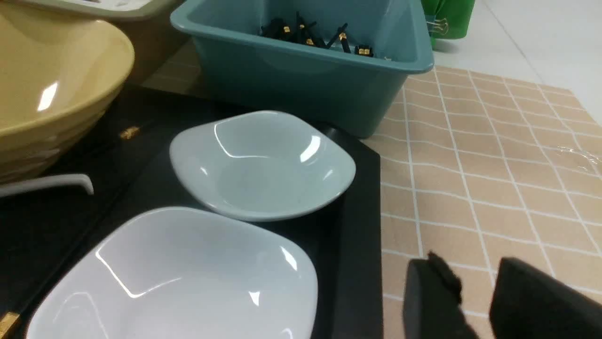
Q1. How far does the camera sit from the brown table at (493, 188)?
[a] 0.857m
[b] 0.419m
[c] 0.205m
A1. b

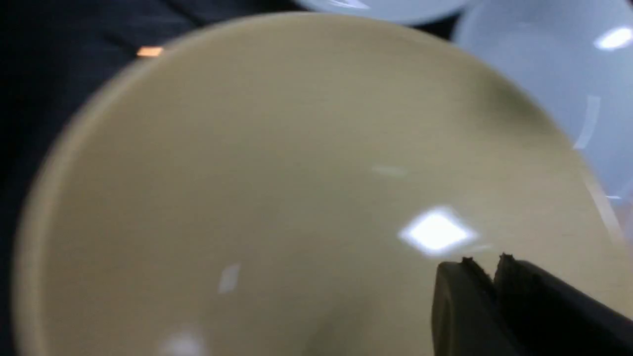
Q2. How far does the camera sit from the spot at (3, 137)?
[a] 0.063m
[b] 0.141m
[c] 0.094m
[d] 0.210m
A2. d

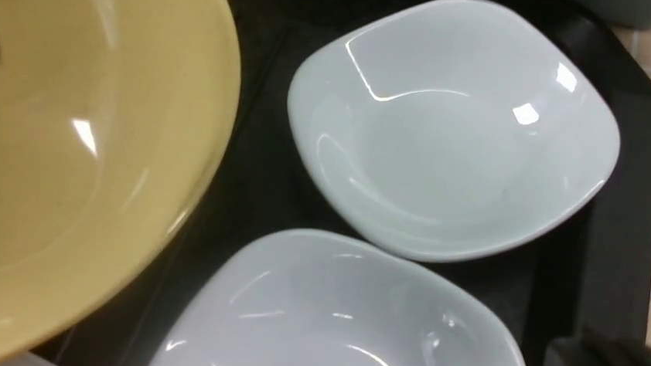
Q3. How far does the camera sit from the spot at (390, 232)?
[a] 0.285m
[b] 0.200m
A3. a

